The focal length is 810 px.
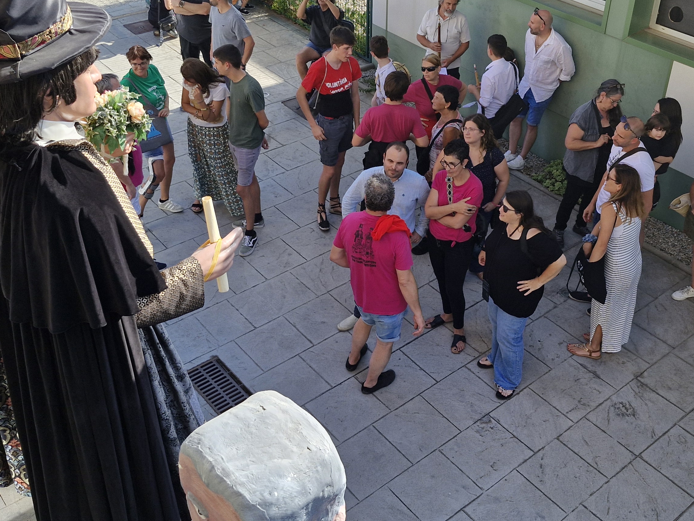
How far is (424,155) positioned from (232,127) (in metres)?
1.66

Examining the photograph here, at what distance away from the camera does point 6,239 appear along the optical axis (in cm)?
288

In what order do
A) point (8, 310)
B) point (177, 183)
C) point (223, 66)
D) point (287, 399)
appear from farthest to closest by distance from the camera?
point (177, 183) → point (223, 66) → point (8, 310) → point (287, 399)

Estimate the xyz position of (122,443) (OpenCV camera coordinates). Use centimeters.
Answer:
(-87, 71, 333)

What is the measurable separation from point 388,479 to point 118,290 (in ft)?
9.37

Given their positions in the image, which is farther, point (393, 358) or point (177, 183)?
point (177, 183)

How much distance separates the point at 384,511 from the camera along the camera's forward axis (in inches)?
197

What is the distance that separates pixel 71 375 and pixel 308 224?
444 centimetres

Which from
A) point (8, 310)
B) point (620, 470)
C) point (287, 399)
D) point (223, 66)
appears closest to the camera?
point (287, 399)

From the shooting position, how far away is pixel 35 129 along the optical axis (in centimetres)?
276

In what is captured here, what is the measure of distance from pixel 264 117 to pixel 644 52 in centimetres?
344

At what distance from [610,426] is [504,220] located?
1699mm

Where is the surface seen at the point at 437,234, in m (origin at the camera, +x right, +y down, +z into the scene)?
(0.66, -0.19, 5.81)

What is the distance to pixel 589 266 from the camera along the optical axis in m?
5.67

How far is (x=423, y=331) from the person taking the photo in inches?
240

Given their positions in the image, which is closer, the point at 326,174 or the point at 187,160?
the point at 326,174

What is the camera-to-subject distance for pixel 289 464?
5.66ft

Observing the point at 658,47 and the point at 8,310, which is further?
the point at 658,47

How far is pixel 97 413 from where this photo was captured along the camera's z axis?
3207mm

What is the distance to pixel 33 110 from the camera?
2.70m

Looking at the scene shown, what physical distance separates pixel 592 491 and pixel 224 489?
3.96 metres

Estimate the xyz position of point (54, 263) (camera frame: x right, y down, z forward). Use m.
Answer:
(-0.96, 0.01, 2.78)

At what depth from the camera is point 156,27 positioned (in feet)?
35.8
